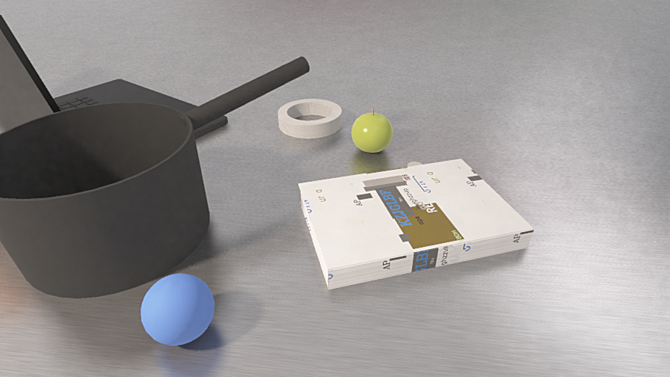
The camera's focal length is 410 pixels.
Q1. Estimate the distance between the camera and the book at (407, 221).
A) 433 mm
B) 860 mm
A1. A

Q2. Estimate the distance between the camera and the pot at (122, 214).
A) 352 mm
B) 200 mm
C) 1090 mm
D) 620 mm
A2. A

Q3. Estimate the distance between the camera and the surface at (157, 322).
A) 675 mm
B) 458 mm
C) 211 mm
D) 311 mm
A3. D

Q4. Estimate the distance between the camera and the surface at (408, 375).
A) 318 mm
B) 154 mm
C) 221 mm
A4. A

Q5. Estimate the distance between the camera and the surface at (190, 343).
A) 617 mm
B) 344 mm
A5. B

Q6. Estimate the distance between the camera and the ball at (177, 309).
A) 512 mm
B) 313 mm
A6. B

